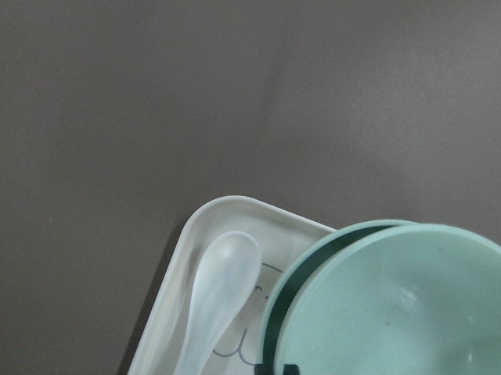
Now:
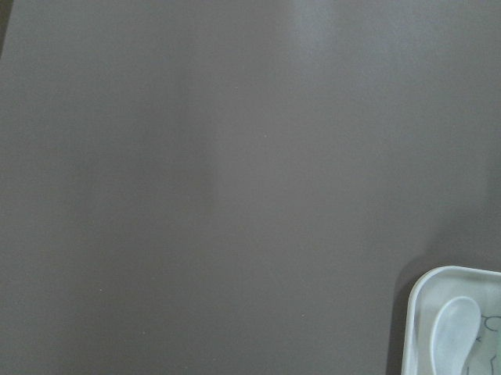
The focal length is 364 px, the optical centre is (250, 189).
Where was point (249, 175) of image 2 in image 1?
[26, 34]
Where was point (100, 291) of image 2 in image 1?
out of view
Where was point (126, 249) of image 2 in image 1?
out of view
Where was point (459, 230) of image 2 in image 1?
[279, 164]
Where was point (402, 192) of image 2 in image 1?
[219, 101]
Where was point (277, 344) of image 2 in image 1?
[7, 247]
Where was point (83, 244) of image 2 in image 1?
out of view
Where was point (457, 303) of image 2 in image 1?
[235, 240]
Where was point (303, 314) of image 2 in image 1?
[50, 217]
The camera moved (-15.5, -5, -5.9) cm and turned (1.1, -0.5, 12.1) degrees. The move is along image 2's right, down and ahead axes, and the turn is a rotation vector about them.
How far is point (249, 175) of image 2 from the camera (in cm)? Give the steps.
Same point in image 1: (26, 34)
Lens distortion: small
With the camera's turn undone = (26, 34) rotated by (-1.1, 0.5, -12.1) degrees = (5, 92)
Shift in x = 5 − 249 = -244 px
Pixels from centre = 5 − 250 = -245 px
Depth = (focal length × move right − pixels from centre × move ahead) / shift = (364 × (-15.5) − (-245) × (-5.9)) / (-244) = (-5642 − 1445.5) / (-244) = -7087.5 / (-244) = 29.0 cm
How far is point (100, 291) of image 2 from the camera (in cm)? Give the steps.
Same point in image 1: out of view, so can't triangulate
Depth by eye ≈ 27.3 cm
